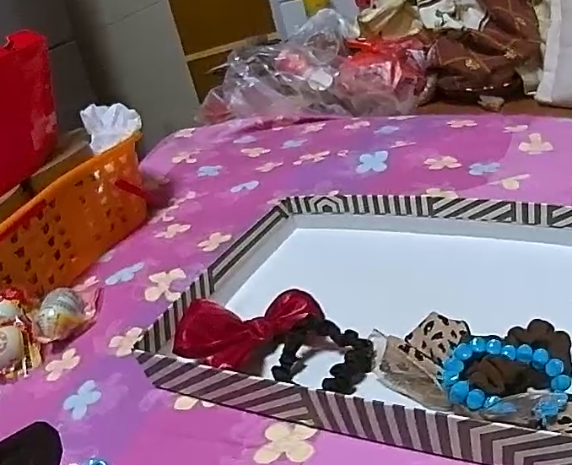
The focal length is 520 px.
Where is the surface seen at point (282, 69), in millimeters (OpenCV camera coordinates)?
(-16, -344, 1060)

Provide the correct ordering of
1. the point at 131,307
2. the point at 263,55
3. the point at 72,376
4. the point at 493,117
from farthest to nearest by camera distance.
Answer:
the point at 263,55
the point at 493,117
the point at 131,307
the point at 72,376

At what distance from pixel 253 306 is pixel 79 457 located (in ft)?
0.590

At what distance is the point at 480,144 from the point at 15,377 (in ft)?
1.910

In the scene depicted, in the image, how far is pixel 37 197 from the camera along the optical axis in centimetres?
52.2

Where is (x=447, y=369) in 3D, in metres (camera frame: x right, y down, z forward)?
(0.083, 0.069, 0.250)

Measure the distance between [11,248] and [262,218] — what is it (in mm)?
273

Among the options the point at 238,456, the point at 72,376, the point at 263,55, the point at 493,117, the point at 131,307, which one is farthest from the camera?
the point at 263,55

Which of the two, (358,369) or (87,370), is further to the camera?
(87,370)

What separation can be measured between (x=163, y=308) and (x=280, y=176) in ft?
0.908

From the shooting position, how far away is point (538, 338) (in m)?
0.263

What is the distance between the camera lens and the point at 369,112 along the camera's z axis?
0.904m

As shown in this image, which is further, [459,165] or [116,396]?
[459,165]

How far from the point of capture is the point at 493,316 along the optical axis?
0.326 metres

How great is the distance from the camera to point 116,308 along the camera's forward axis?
1.605 feet

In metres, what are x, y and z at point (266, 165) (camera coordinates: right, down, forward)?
(-0.029, -0.095, 0.740)

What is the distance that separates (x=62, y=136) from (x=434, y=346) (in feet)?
1.978

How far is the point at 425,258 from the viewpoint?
1.341 feet

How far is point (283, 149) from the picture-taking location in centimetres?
78.7

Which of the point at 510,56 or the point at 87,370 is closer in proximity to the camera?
the point at 87,370

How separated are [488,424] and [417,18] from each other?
3.241 feet

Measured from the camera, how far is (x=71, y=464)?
315 millimetres

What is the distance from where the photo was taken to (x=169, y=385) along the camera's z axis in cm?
34.8
